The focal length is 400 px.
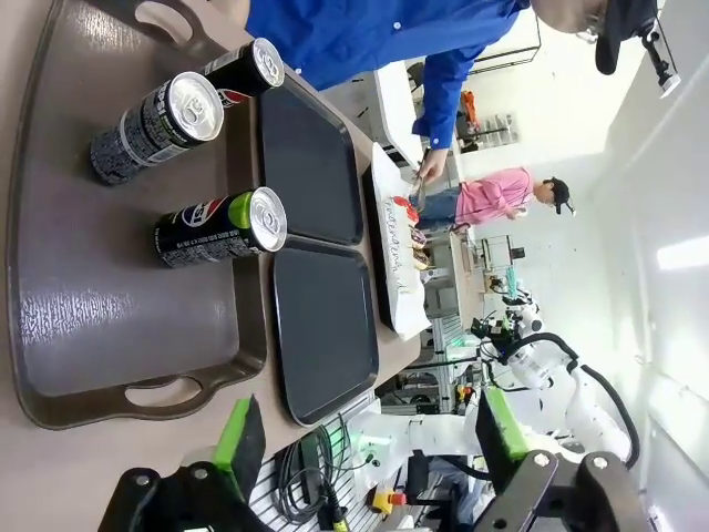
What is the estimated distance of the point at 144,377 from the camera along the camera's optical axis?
0.300m

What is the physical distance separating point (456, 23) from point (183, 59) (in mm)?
460

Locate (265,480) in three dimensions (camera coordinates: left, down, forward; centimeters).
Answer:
(17.8, 35.4, 65.9)

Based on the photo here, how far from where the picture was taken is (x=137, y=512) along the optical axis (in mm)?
74

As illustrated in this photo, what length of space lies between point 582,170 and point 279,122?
517.9 cm

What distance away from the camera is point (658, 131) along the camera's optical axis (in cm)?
290.8

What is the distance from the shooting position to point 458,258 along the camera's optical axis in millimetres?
3294

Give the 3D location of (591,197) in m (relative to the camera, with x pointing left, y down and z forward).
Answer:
(-2.969, -1.155, 4.543)

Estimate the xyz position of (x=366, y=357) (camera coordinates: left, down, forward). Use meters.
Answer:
(-0.007, 0.139, 0.777)

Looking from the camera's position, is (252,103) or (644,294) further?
(644,294)

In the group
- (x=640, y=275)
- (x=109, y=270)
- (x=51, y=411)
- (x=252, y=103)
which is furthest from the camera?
(x=640, y=275)

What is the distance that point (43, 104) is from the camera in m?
0.216

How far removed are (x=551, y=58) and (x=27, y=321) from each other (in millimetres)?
5783

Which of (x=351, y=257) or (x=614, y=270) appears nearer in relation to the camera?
(x=351, y=257)

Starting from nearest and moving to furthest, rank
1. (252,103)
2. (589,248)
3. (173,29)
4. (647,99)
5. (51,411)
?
(51,411) < (173,29) < (252,103) < (647,99) < (589,248)

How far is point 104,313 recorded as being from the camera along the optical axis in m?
0.272

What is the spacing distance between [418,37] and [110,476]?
29.38 inches

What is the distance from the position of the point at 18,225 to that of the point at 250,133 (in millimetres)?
301

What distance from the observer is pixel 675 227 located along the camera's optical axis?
2.875 meters

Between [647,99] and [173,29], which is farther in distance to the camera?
[647,99]

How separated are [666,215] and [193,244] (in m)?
4.117

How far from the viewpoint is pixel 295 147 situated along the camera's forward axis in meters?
0.601

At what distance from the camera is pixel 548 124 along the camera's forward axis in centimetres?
464.6
